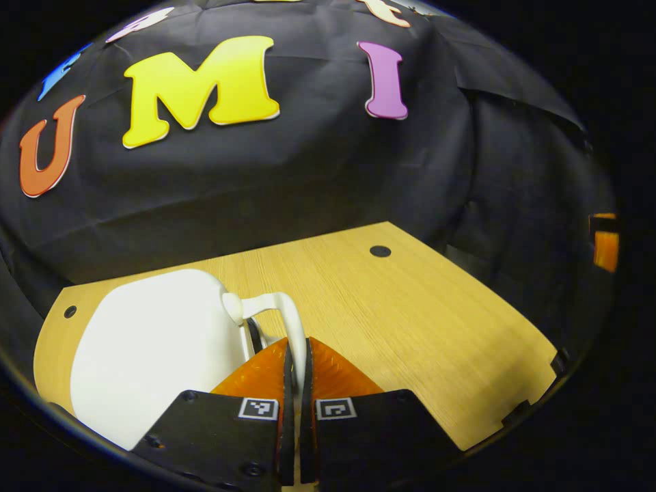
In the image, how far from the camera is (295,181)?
0.460 m

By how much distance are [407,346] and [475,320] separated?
0.158 metres

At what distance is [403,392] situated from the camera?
0.065 metres

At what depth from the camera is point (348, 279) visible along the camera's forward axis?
0.427 meters

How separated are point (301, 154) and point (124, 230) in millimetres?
462

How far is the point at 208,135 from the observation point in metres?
0.333

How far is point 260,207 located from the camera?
18.09 inches

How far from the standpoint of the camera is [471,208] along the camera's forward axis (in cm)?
71.0

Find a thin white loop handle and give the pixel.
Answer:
[288,316]

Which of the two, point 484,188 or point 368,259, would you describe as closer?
point 368,259

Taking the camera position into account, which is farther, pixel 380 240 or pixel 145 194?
pixel 380 240

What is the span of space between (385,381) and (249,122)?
1.830 ft

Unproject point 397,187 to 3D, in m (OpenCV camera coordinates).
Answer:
(0.202, -0.188, 0.580)

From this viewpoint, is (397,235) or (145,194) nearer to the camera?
(145,194)

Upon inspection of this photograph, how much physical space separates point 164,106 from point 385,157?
1.798 feet

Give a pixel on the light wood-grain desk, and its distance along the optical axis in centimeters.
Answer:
(413, 328), 31.4 centimeters

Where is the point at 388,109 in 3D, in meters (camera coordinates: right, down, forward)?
(0.170, -0.400, 0.444)

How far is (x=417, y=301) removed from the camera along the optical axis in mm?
369

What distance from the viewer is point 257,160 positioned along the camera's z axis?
403 mm
